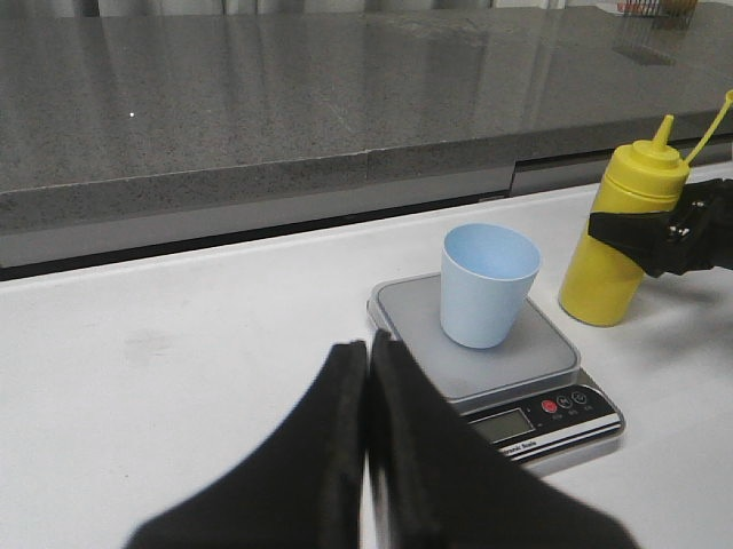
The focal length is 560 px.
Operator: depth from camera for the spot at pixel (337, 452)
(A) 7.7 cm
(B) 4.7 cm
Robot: (A) 7.7 cm
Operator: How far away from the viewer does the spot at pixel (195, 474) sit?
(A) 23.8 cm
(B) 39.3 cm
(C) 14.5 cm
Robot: (B) 39.3 cm
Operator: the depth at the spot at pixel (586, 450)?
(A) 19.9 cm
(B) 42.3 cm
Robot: (B) 42.3 cm
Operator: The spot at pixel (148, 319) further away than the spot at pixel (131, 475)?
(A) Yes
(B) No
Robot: (A) Yes
